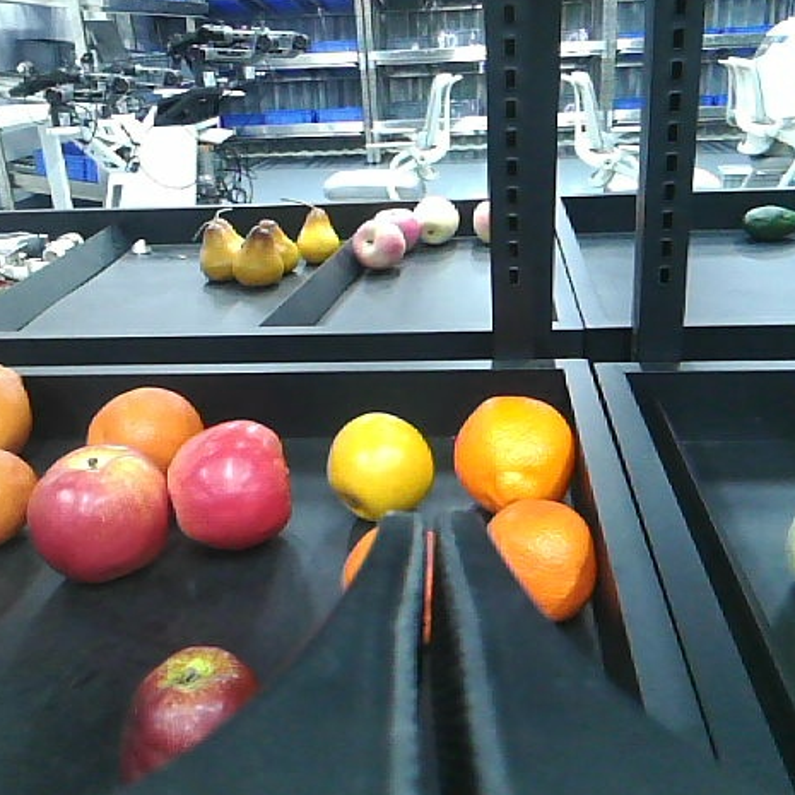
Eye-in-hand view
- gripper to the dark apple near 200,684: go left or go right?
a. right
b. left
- b.
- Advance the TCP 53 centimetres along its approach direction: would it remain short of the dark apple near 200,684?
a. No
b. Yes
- a.
